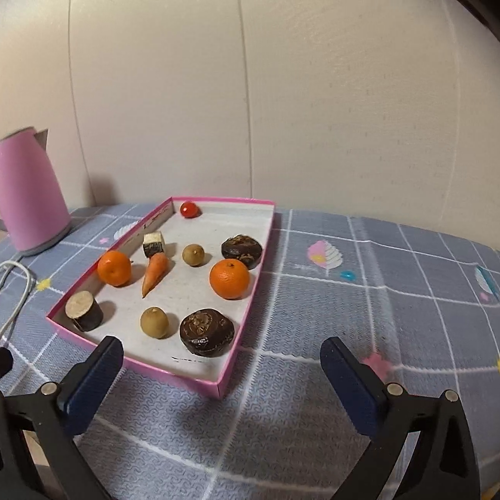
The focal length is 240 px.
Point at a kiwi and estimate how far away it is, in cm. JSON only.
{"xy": [153, 320], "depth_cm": 19.4}
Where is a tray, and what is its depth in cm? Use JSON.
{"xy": [183, 292], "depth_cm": 24.8}
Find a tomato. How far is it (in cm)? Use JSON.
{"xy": [189, 210], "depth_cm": 37.8}
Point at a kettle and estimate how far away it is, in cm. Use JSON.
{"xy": [35, 219], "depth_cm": 32.6}
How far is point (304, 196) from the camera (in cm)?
38.6
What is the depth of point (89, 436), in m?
0.125
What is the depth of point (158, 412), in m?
0.147
